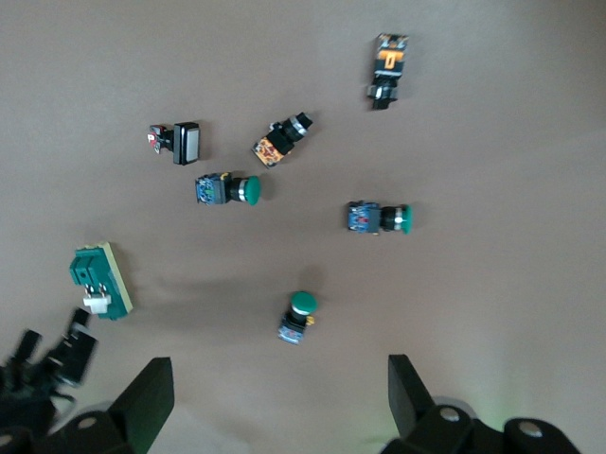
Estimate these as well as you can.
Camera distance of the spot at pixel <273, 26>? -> 0.413m
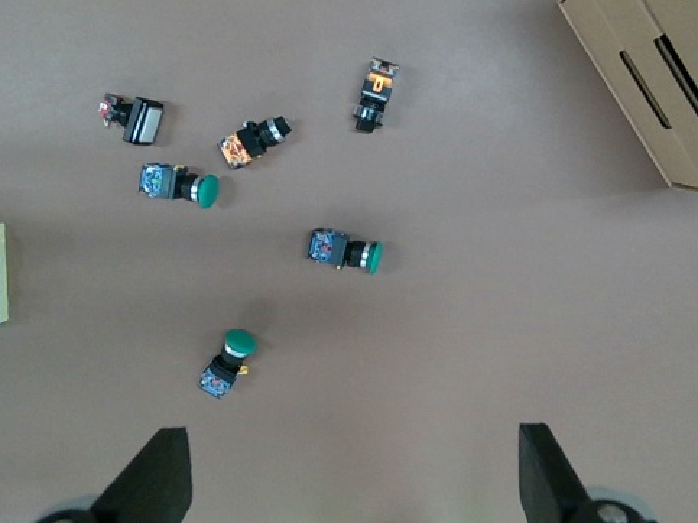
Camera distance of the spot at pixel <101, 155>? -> 0.653m
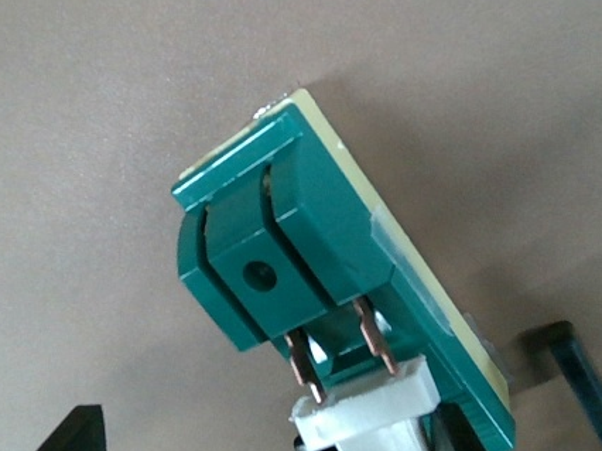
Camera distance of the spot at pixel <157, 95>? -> 0.169m
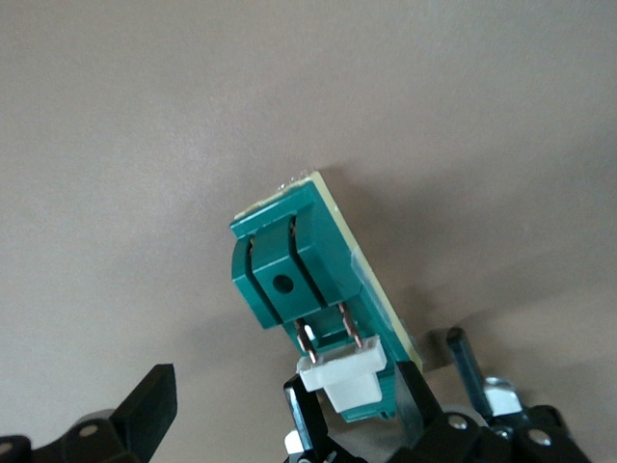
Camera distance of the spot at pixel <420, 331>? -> 0.195m
